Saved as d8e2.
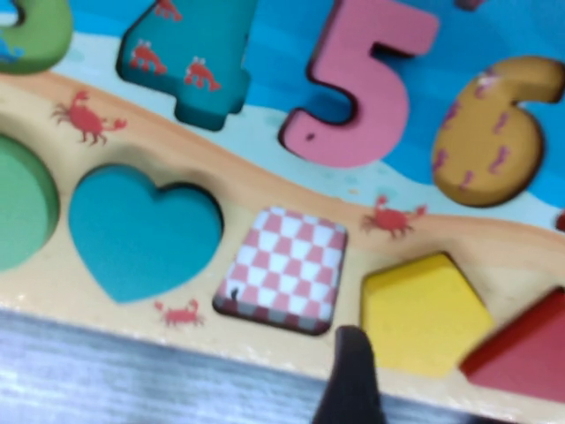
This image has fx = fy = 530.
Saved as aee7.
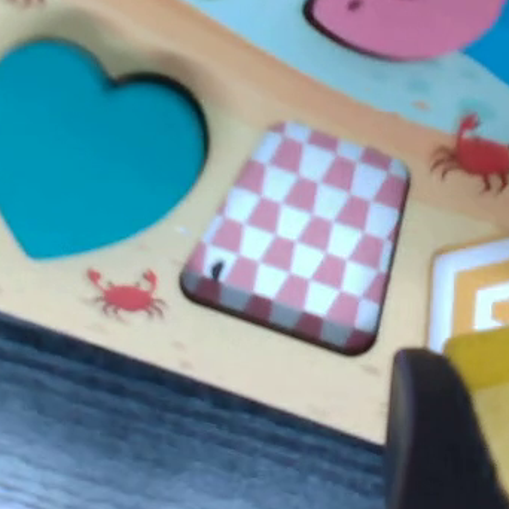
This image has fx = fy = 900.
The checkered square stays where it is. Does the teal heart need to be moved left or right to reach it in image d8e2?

Right

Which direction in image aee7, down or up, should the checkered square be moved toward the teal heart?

Up

